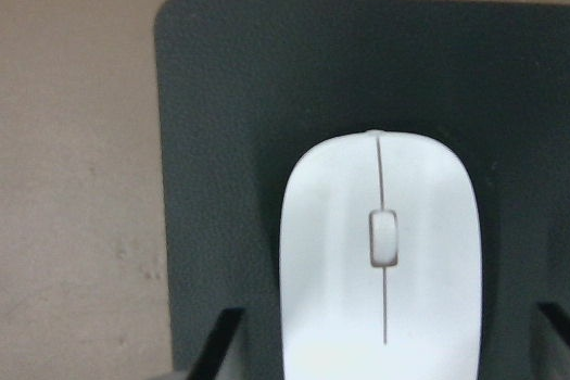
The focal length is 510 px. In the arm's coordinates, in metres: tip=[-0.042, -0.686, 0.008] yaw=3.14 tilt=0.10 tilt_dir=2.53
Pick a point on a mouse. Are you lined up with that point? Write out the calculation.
Mouse: at (381, 253)
Spot straight below the gripper: (386, 320)
Error right in the picture ≈ -0.004 m
Error up in the picture ≈ 0.029 m
Picture right, in the arm's axes = (cos(yaw), sin(yaw)) = (cos(3.14), sin(3.14)) = (-1.000, 0.002)
Picture up, in the arm's axes = (-sin(yaw), cos(yaw)) = (-0.002, -1.000)
Move = error right × picture right + error up × picture up = -0.004 × (-1.000, 0.002) + 0.029 × (-0.002, -1.000) = (0.004, -0.029) m
Target = tip + move = (-0.042, -0.686) + (0.004, -0.029) = (-0.038, -0.715) m
Length of the move = √(0.004² + (-0.029)²) = 0.029 m
Lined up (within 0.02 m)? 0.029 ≥ 0.02, so no
